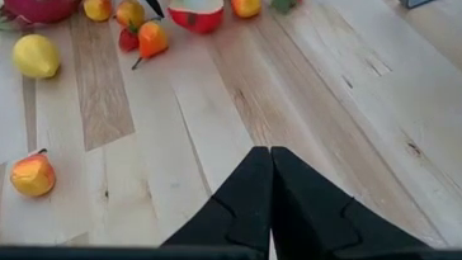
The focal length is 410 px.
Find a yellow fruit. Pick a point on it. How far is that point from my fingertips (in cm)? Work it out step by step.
Where the fingertips would meet: pixel (271, 163), depth: about 10.9 cm
Yellow fruit: pixel (34, 57), depth: about 40.7 cm
Forward = object depth - fingertip depth = 40.7 - 10.9 = 29.8 cm
Right of the fingertips: about -20.7 cm
Down from the fingertips: about -5.4 cm
Distance = sqrt(forward^2 + right^2 + down^2) = sqrt(29.8^2 + (-20.7)^2 + (-5.4)^2) = 36.7 cm
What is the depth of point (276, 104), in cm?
34.5
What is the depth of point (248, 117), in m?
0.342
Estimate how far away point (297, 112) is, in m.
0.335
